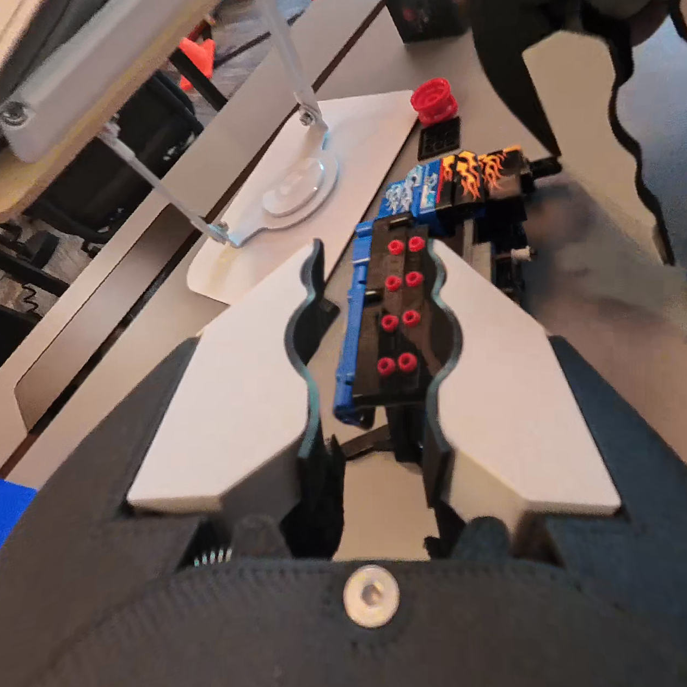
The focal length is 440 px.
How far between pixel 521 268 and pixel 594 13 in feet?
0.392

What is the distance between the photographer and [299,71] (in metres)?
0.334

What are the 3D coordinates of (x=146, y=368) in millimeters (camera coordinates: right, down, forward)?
(-160, 16, 381)

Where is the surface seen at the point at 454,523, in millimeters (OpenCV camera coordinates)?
(50, 75, 198)

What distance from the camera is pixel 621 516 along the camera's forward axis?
6.2 cm

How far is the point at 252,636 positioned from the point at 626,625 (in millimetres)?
40

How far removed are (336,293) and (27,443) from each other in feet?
1.114

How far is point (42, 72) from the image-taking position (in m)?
0.201

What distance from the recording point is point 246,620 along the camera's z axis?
0.171 ft

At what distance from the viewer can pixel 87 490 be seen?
70 mm

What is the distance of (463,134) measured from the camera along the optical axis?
11.66 inches

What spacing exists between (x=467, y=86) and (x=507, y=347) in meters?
0.311

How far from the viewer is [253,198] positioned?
0.402 meters

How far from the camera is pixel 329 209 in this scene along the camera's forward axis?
336 millimetres

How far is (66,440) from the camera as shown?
1.309ft

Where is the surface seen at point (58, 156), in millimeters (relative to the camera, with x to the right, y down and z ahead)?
(-143, -97, 224)
